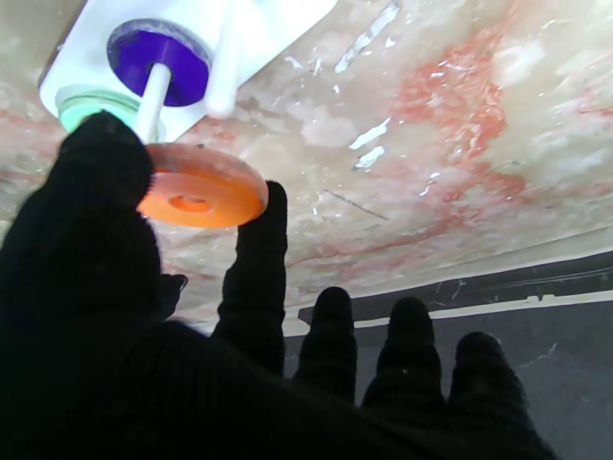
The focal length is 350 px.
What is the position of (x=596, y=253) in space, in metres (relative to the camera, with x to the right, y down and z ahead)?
(0.369, 0.030, 0.445)

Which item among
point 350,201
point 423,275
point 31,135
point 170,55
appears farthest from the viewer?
point 423,275

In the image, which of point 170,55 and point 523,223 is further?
point 523,223

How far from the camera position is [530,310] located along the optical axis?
467 millimetres

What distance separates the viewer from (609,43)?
0.673 feet

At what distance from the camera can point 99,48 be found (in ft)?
0.656

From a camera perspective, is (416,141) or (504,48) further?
(416,141)

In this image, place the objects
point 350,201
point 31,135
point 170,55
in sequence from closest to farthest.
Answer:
point 170,55 < point 31,135 < point 350,201

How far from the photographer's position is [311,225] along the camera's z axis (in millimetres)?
416

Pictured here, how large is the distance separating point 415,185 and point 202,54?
0.232 meters

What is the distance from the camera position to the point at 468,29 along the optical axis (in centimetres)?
19.7

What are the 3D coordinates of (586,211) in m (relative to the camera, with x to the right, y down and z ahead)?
(0.324, -0.022, 0.403)

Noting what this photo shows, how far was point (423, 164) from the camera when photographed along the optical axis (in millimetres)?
315

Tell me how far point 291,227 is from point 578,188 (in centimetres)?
30.6

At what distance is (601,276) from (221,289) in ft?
1.765

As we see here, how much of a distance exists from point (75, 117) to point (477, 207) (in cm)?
38.7

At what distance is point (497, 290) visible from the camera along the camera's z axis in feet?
1.673

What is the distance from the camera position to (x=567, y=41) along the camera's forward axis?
0.673 feet

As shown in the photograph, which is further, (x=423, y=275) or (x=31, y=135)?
(x=423, y=275)

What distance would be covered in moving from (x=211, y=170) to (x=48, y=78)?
18.8cm

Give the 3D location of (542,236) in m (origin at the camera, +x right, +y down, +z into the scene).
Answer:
(0.314, 0.008, 0.467)

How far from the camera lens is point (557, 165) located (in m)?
0.321

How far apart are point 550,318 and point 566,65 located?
0.345 meters
